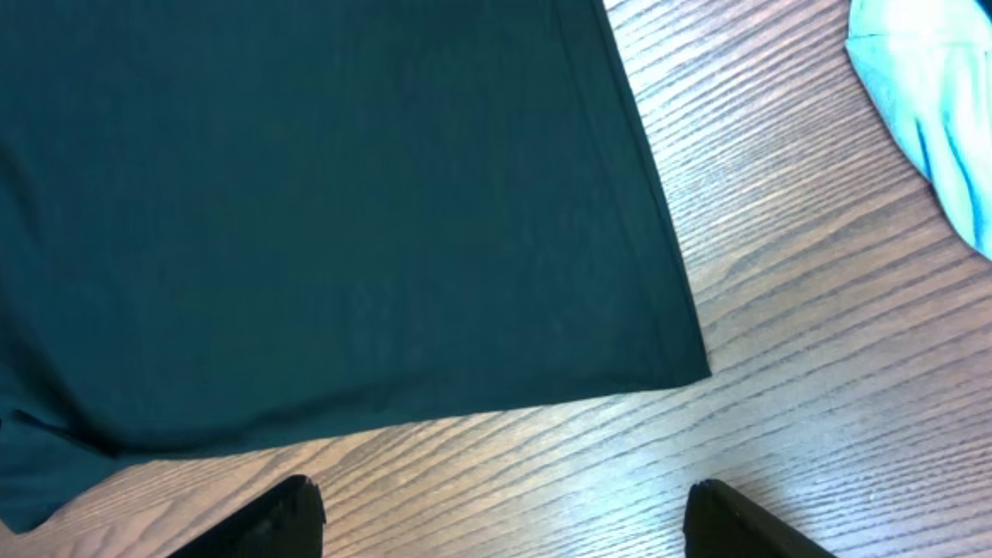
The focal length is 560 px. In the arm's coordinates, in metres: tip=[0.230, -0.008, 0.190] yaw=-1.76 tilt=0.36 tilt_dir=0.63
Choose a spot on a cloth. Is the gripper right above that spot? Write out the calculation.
Cloth: pixel (968, 113)
Spot straight below the gripper: (608, 304)
Error right in the image: about 0.138 m
Error up in the image: about 0.087 m
Image right, in the arm's axes = (cos(yaw), sin(yaw)) = (cos(-1.76), sin(-1.76)) = (-0.188, -0.982)
Image up, in the arm's axes = (-sin(yaw), cos(yaw)) = (0.982, -0.188)
Move = error right * image right + error up * image up = 0.138 * (-0.188, -0.982) + 0.087 * (0.982, -0.188) = (0.059, -0.152) m
Goal = tip + move = (0.230, -0.008) + (0.059, -0.152) = (0.289, -0.160) m
Length of the move = sqrt(0.059^2 + (-0.152)^2) = 0.163 m
Lined up (within 0.02 m)? 0.163 >= 0.02, so no
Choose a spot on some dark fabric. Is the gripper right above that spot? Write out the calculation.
Dark fabric: pixel (320, 232)
Spot straight below the gripper: (608, 304)
Error right in the image: about -0.169 m
Error up in the image: about 0.033 m
Image right, in the arm's axes = (cos(yaw), sin(yaw)) = (cos(-1.76), sin(-1.76)) = (-0.188, -0.982)
Image up, in the arm's axes = (-sin(yaw), cos(yaw)) = (0.982, -0.188)
Move = error right * image right + error up * image up = -0.169 * (-0.188, -0.982) + 0.033 * (0.982, -0.188) = (0.064, 0.160) m
Goal = tip + move = (0.230, -0.008) + (0.064, 0.160) = (0.294, 0.152) m
Length of the move = sqrt(0.064^2 + 0.160^2) = 0.172 m
Lined up (within 0.02 m)? 0.172 >= 0.02, so no
